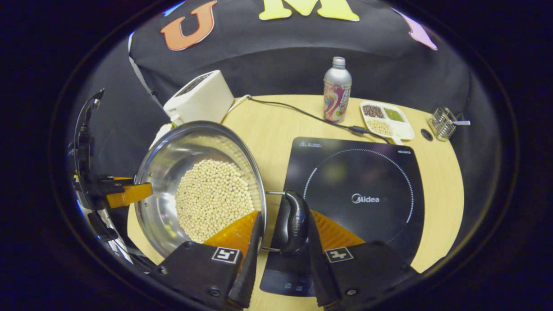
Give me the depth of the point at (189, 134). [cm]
Its depth is about 20.1 cm.
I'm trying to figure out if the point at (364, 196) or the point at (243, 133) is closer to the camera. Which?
The point at (364, 196) is in front.
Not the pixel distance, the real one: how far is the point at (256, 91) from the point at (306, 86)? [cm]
Looks like 21.8 cm.
